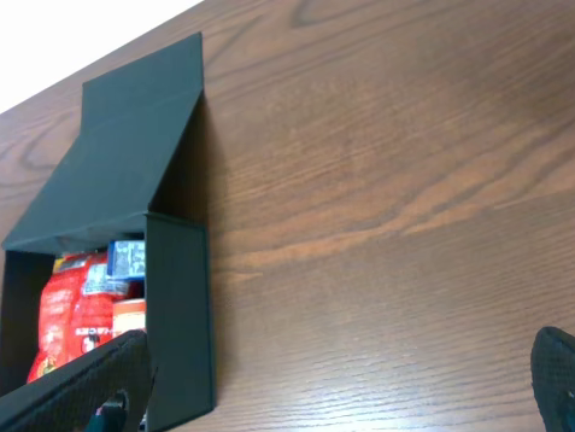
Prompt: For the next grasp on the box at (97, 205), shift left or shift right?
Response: Left.

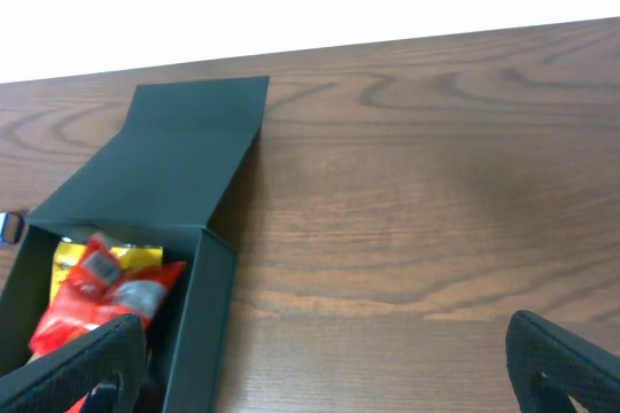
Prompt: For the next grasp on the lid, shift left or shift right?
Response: Left.

